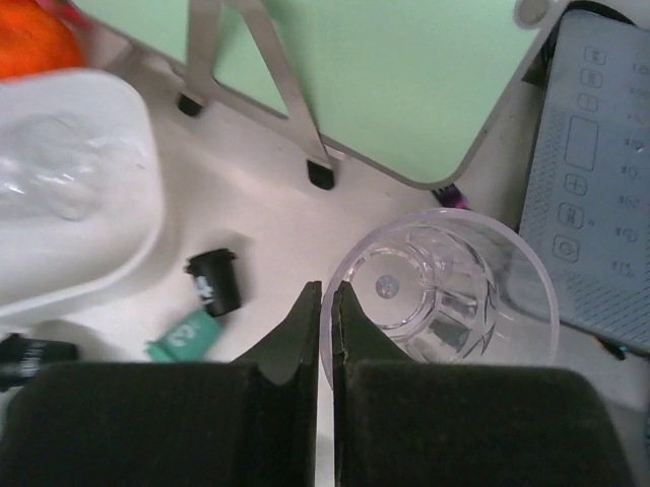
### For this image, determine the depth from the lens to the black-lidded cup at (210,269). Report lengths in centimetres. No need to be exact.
26 cm

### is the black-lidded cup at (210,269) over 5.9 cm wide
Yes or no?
no

